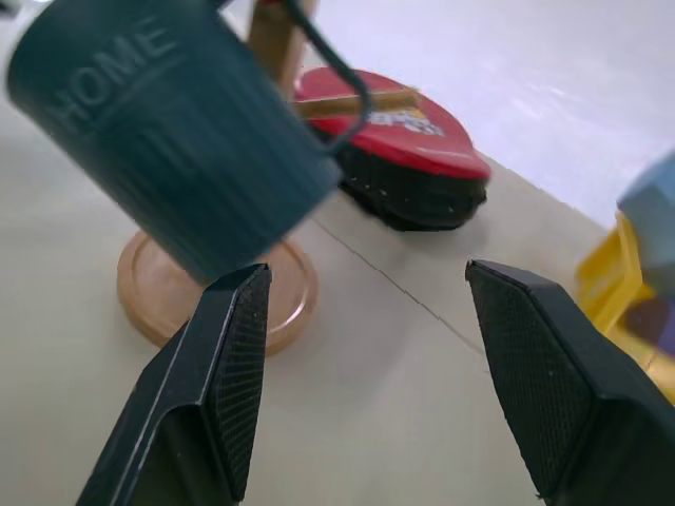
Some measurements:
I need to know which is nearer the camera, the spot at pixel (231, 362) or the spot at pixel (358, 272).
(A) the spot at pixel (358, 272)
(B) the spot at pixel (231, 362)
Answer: (B)
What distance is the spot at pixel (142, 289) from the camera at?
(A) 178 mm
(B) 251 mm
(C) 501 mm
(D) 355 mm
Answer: (B)
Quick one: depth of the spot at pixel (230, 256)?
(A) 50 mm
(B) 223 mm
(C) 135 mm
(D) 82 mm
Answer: (C)
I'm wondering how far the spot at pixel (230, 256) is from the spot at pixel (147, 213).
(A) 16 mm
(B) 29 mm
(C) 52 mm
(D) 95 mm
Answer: (B)
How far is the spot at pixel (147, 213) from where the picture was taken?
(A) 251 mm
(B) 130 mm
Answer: (B)
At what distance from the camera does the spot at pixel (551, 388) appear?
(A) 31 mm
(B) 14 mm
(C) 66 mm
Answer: (C)
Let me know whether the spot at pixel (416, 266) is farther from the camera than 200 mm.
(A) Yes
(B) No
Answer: (A)
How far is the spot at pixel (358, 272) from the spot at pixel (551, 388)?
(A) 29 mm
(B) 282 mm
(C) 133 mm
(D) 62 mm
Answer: (B)
